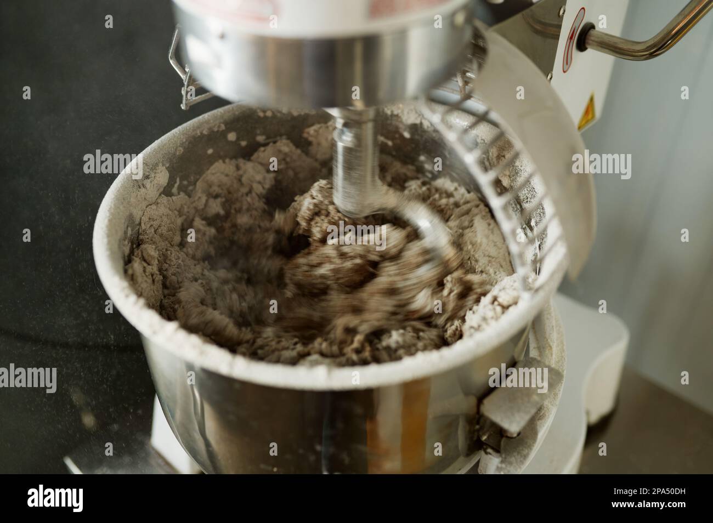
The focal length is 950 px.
The real width of the stainless steel mixing bowl near (282, 394) is roughly 32.2 centimeters.
From the stainless steel mixing bowl near (282, 394) to the rim of mixing bowl near (242, 364) it is 3.6 centimeters.
In this photo, of the metal mixer shaft near (372, 190) and the rim of mixing bowl near (242, 364), the one closer to the camera is the rim of mixing bowl.
Along the camera's viewing axis, the metal clip near (185, 78) is 72.5 centimeters out.
